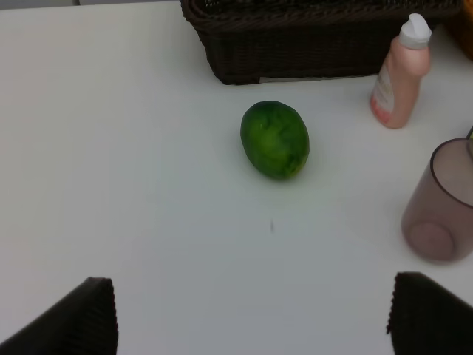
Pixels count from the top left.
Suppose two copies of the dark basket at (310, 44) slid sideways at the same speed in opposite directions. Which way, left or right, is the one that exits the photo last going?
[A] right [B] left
[B] left
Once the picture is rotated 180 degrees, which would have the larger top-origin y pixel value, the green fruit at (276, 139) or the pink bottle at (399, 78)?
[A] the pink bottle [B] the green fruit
[A] the pink bottle
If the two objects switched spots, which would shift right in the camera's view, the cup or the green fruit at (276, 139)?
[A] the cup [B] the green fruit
[B] the green fruit
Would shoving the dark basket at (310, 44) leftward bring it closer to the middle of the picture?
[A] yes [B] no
[A] yes
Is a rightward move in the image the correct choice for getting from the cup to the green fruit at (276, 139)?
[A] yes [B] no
[B] no
